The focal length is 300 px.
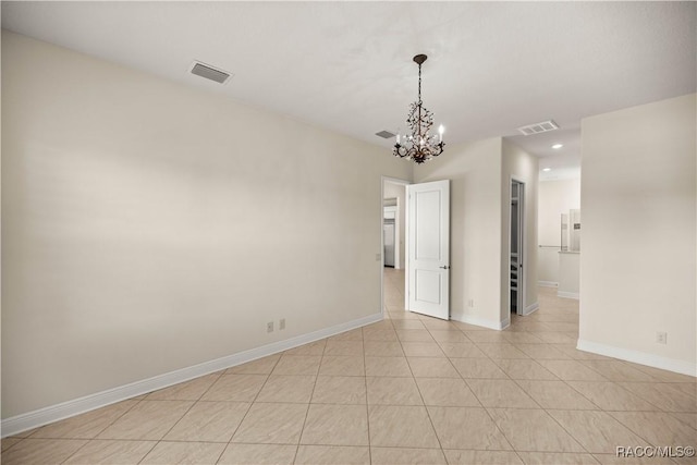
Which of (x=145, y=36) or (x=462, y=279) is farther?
(x=462, y=279)

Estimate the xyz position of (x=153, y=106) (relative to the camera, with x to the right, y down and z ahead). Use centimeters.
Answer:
(-178, -115, 269)

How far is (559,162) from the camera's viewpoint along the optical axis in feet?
19.6

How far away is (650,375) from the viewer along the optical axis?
3.02 metres

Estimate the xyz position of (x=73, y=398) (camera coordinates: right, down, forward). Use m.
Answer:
(-2.16, 1.30, 2.32)

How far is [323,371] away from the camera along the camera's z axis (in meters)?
3.09

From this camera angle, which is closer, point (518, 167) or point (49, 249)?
point (49, 249)

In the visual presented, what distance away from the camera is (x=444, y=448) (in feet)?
6.55

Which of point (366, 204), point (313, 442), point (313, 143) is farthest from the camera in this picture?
point (366, 204)

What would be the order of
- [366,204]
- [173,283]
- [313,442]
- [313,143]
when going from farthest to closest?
1. [366,204]
2. [313,143]
3. [173,283]
4. [313,442]

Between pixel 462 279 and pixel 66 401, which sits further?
pixel 462 279

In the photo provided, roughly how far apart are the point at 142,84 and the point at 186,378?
2.76 m

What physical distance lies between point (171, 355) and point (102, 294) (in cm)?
82

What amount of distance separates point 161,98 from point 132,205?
103 centimetres

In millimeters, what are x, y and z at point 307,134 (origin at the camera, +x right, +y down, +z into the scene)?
(-531, -1274, 3846)

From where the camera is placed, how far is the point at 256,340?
3381 mm

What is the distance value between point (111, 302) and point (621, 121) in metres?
5.54

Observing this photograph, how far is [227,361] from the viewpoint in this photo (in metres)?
3.16

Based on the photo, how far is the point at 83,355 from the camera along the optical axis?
236cm

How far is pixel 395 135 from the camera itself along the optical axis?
4.30 meters

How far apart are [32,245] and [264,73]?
223cm

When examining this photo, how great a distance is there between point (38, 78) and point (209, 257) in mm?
1843

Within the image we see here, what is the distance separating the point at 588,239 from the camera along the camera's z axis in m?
3.63
